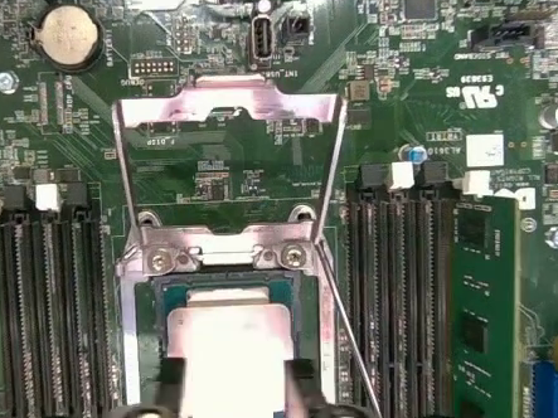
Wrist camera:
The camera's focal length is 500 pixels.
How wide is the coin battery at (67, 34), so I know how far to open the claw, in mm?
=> 24 millimeters
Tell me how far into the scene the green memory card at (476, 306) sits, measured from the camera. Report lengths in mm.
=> 161 millimeters
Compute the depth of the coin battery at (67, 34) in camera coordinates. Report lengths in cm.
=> 17 centimeters
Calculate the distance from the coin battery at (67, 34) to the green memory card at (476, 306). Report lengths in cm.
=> 16 centimeters
